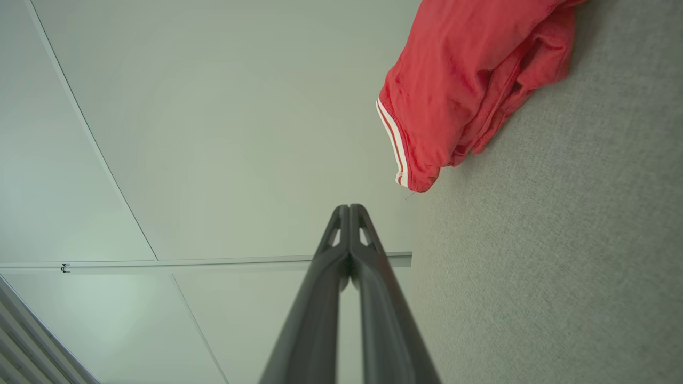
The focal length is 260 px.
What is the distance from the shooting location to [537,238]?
6.18 inches

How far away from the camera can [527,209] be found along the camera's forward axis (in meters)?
0.16

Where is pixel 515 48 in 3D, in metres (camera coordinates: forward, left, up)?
(0.138, -0.093, 0.075)

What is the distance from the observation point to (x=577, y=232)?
0.13 meters

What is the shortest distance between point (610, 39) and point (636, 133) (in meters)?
0.04

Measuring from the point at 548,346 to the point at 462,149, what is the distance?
141mm

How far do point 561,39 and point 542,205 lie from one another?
87 millimetres

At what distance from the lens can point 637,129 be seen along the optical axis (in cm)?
10.1

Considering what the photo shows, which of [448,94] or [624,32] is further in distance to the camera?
[448,94]

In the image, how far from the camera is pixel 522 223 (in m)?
0.17

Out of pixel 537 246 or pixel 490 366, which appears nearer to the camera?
pixel 537 246

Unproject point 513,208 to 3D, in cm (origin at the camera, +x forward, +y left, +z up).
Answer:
(17.4, -11.4, -1.3)

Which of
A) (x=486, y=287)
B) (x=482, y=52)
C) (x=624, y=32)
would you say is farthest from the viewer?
(x=486, y=287)

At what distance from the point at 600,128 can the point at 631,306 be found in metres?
0.08

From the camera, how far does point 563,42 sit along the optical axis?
4.79 inches

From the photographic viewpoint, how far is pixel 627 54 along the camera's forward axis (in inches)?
3.99

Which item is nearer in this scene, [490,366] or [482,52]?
[482,52]

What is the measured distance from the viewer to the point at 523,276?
0.17 m

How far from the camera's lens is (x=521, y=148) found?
16.2cm

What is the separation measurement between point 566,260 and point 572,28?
11.8 centimetres

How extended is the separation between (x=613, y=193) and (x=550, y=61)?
7.0cm

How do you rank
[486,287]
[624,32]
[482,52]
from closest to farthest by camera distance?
[624,32]
[482,52]
[486,287]

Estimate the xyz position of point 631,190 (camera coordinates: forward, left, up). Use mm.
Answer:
(106, -123, 0)
